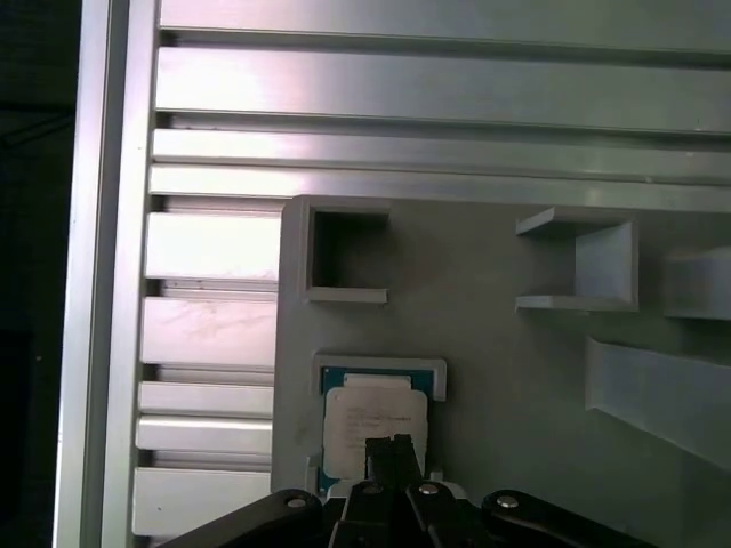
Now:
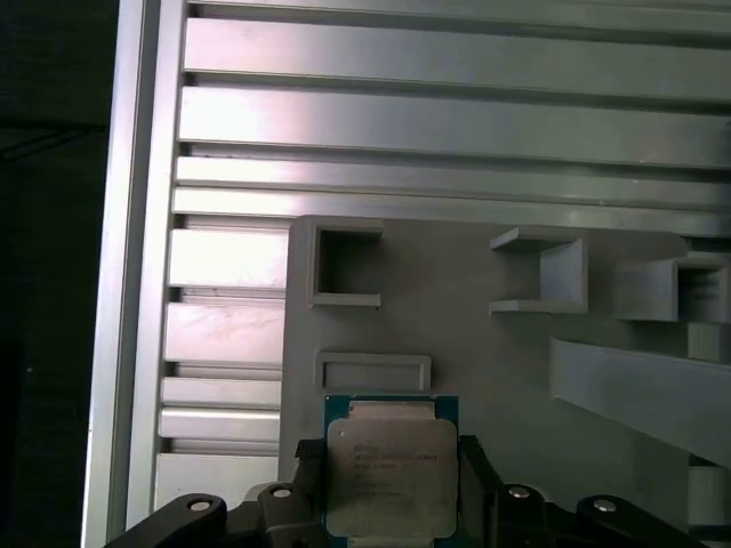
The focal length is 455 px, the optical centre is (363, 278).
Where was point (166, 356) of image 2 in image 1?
[143, 358]
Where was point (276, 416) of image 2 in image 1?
[269, 426]
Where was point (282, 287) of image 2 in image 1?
[275, 278]
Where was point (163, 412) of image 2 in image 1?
[141, 421]
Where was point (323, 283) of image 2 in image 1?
[321, 275]
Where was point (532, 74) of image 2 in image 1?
[568, 28]
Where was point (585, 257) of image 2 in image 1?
[635, 244]
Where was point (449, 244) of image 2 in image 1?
[468, 229]
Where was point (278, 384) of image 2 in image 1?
[270, 390]
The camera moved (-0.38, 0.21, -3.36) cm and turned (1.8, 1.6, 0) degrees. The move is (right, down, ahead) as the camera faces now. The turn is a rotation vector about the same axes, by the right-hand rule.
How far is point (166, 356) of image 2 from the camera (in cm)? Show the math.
Match in image 1: (143, 358)
Lens distortion: small
Corrected for the turn = (143, 358) rotated by (-1.8, -1.6, 0) degrees = (126, 374)
Parallax in x = 126 - 166 = -40 px
Pixels from centre = 126 - 363 = -237 px
Depth = (focal length * move right - pixels from centre * move ahead) / parallax = (455 * (-0.38) - (-237) * (-3.36)) / (-40) = (-172.9 - 796.32) / (-40) = -969.22 / (-40) = 24.2 cm
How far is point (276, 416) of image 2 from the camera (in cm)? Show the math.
Match in image 1: (269, 426)
Lens distortion: small
Corrected for the turn = (269, 426) rotated by (-1.8, -1.6, 0) degrees = (255, 443)
Parallax in y = 443 - 416 = 27 px
Pixels from centre = 443 - 278 = 165 px
Depth = (focal length * move down - pixels from centre * move ahead) / parallax = (455 * 0.21 - 165 * (-3.36)) / 27 = (95.55 - (-554.4)) / 27 = 649.95 / 27 = 24.1 cm
